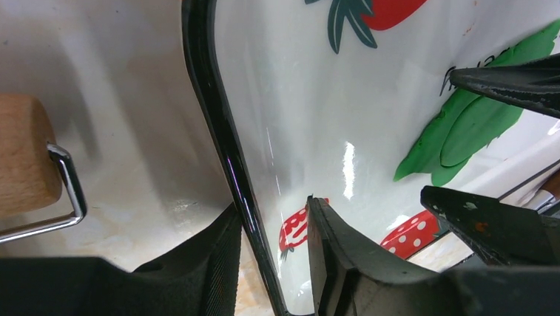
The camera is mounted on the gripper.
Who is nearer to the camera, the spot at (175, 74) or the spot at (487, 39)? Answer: The spot at (175, 74).
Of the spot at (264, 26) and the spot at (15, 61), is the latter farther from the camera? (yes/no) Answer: No.
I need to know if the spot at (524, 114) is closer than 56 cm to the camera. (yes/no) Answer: Yes.
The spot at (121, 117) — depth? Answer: Approximately 10.0 cm.
